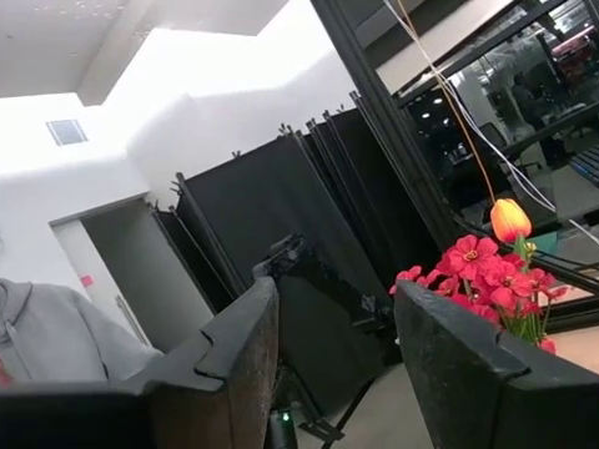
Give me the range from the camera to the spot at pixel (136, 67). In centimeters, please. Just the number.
360.2

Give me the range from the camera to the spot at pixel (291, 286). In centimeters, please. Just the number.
261.9

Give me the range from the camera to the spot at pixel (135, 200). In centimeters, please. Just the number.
362.2

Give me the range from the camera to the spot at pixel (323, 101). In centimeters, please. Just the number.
322.9

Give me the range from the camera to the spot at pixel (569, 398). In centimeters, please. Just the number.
4.6

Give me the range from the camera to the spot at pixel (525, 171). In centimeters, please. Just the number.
334.1

